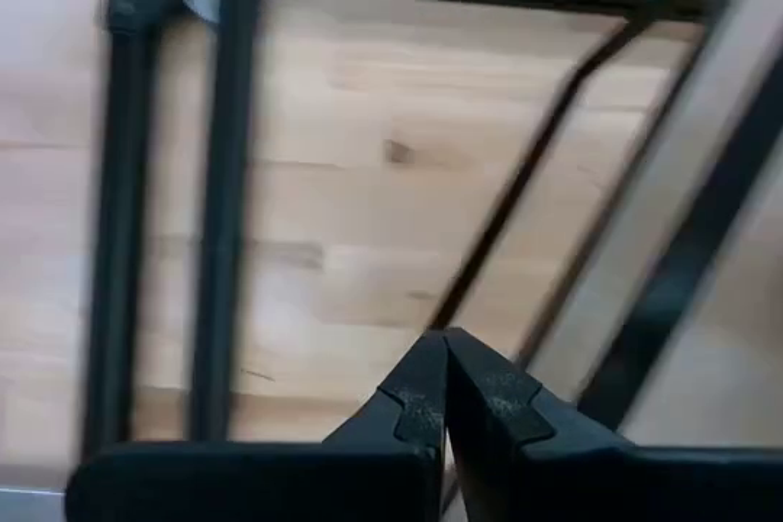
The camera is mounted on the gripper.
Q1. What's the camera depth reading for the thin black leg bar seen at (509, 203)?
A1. about 27.0 centimeters

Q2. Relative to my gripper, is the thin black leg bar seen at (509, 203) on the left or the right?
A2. right

